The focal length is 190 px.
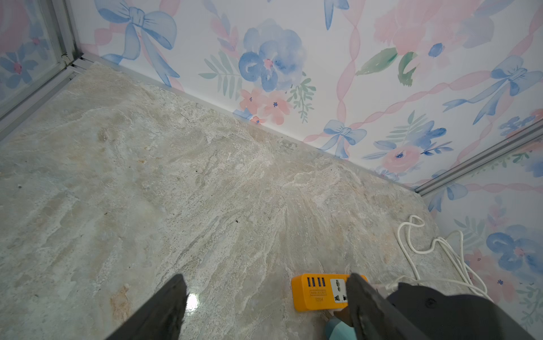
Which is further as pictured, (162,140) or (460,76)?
(460,76)

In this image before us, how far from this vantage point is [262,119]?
0.548m

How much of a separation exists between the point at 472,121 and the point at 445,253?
398 mm

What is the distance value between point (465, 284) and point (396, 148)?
42.6 centimetres

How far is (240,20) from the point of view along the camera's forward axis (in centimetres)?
38.1

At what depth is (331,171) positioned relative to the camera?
573mm

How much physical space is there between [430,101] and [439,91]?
1.09 inches

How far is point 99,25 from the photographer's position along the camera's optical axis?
1.244ft

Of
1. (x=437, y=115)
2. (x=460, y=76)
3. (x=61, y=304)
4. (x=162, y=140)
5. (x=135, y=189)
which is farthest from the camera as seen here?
(x=437, y=115)

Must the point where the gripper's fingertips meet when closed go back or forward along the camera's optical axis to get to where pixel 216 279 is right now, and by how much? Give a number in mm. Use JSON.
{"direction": "forward", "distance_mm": 187}

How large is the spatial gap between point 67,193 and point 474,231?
107.0 cm

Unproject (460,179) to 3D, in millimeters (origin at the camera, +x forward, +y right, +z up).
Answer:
(721, 735, -23)

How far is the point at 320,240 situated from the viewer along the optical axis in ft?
1.356

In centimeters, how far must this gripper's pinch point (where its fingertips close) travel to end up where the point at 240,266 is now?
23.5

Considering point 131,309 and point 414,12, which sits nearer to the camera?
point 131,309

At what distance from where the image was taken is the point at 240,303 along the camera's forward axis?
280 mm

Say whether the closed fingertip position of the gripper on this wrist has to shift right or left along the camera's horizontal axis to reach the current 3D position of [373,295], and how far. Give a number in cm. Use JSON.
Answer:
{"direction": "right", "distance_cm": 4.2}

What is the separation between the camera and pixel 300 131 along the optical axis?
1.923 feet

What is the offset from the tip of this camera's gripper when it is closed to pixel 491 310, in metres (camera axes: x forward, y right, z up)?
(0.013, 0.128, -0.023)

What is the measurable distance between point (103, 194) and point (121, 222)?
0.049 m

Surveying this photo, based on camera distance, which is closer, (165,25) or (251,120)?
(165,25)

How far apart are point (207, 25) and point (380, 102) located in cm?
46.6

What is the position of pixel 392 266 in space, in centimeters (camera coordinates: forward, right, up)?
(47.6, 31.3, -21.9)

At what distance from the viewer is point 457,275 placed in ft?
1.928

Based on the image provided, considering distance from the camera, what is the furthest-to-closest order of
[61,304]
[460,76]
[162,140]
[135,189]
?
[460,76], [162,140], [135,189], [61,304]

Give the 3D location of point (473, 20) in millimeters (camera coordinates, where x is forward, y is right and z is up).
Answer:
(391, 424, 294)

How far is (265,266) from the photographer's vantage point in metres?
0.326
